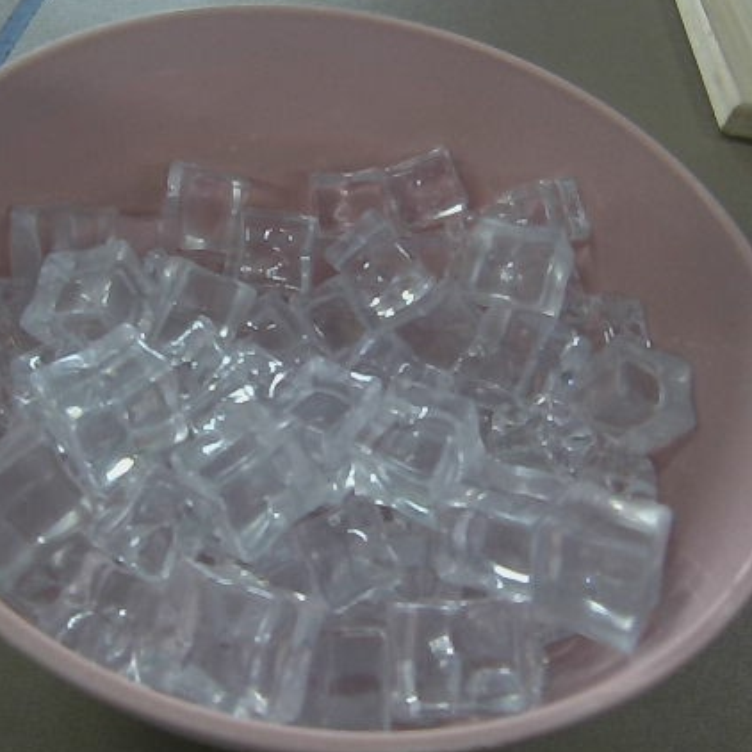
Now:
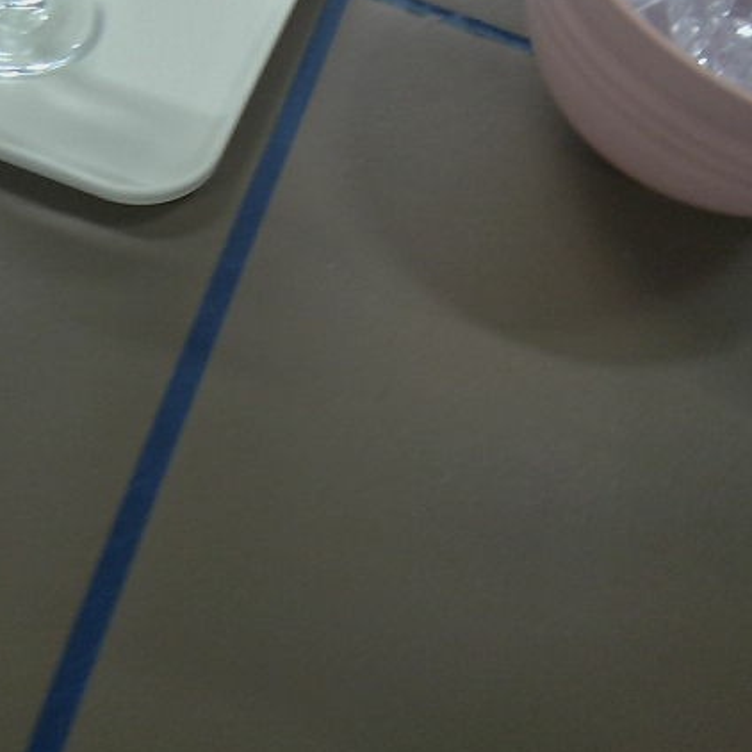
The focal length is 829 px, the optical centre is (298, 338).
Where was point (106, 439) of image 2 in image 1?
out of view
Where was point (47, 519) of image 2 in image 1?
out of view
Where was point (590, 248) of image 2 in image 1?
out of view
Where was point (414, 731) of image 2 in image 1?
out of view
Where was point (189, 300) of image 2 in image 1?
out of view
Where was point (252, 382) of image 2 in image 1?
out of view
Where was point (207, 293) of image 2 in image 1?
out of view
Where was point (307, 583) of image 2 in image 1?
out of view
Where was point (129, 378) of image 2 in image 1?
out of view
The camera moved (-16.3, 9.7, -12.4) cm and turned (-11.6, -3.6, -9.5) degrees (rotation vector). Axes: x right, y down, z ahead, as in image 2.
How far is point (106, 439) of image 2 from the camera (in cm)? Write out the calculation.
In image 1: out of view, so can't triangulate
Estimated depth ≈ 27.6 cm
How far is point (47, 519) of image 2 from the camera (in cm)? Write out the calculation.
In image 1: out of view, so can't triangulate
Estimated depth ≈ 26.2 cm
